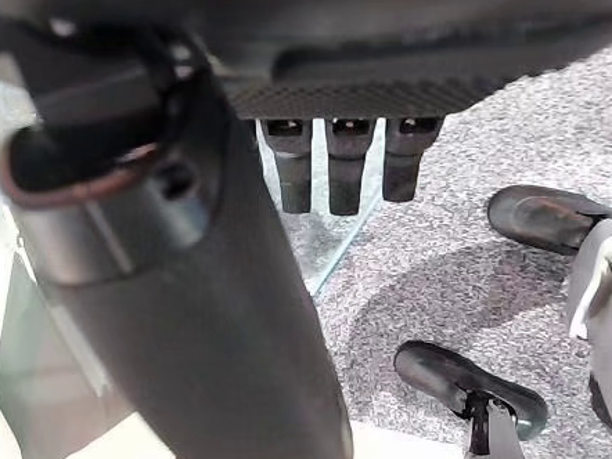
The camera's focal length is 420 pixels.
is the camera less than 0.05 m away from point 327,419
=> no
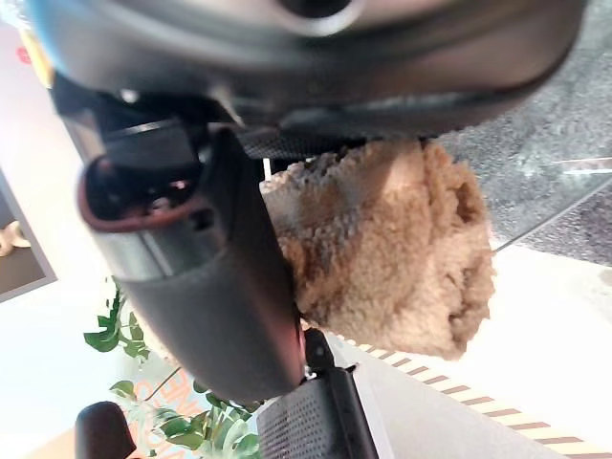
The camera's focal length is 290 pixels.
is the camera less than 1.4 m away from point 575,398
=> yes
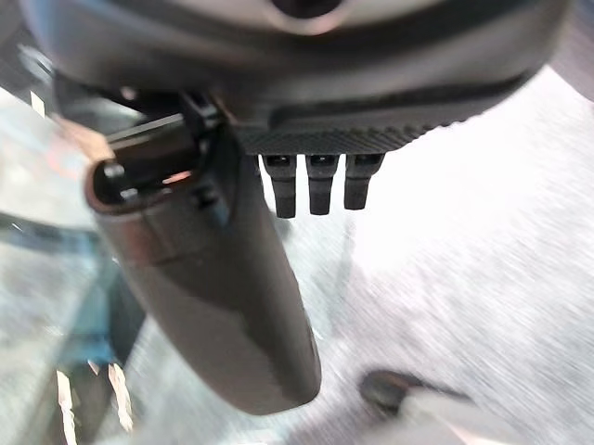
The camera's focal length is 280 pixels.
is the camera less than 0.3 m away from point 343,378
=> no
